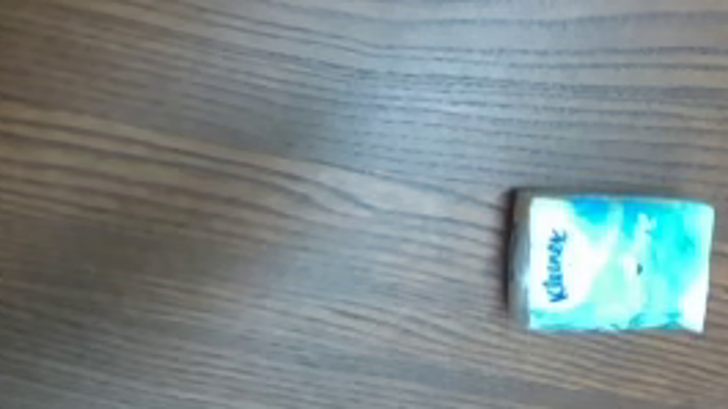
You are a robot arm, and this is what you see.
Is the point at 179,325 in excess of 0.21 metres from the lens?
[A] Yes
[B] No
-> [A] Yes
